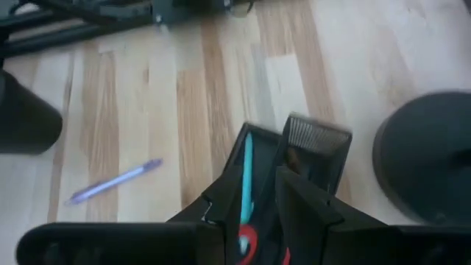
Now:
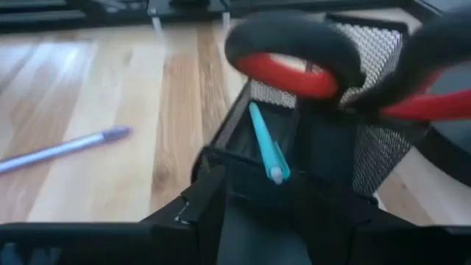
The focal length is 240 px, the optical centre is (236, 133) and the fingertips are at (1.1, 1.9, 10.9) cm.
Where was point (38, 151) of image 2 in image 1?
[110, 180]
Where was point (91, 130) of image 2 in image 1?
[135, 161]
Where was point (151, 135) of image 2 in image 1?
[176, 164]
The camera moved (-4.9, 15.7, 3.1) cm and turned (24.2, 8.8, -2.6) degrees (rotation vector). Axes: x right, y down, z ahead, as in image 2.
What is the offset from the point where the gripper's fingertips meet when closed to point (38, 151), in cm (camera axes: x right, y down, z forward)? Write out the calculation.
Same point in image 1: (110, 180)
Lens distortion: small
Corrected for the turn = (110, 180) rotated by (-24.2, -8.8, 2.6) degrees = (18, 308)
Disparity in y = 308 - 151 = 157 px
Pixels from centre = 308 - 133 = 175 px
Depth = (focal length * move down - pixels from centre * move ahead) / disparity = (240 * 15.7 - 175 * 3.1) / 157 = (3768 - 542.5) / 157 = 3225.5 / 157 = 20.5 cm
Right of the camera ≈ -17.2 cm
Down from the camera ≈ 1.5 cm
From the fingertips = (right, down, depth) - fingertips = (-17.2, 1.5, 20.5) - (1.1, 1.9, 10.9) = (-18.3, -0.4, 9.6) cm
Would closing now pinch that exact spot? no
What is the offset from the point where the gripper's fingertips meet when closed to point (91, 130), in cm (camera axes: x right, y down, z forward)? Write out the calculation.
Same point in image 1: (135, 161)
Lens distortion: small
Corrected for the turn = (135, 161) rotated by (-24.2, -8.8, 2.6) degrees = (62, 278)
Disparity in y = 278 - 130 = 148 px
Pixels from centre = 278 - 133 = 145 px
Depth = (focal length * move down - pixels from centre * move ahead) / disparity = (240 * 15.7 - 145 * 3.1) / 148 = (3768 - 449.5) / 148 = 3318.5 / 148 = 22.4 cm
Right of the camera ≈ -13.7 cm
Down from the camera ≈ -0.3 cm
From the fingertips = (right, down, depth) - fingertips = (-13.7, -0.3, 22.4) - (1.1, 1.9, 10.9) = (-14.8, -2.2, 11.5) cm
Would closing now pinch that exact spot? no
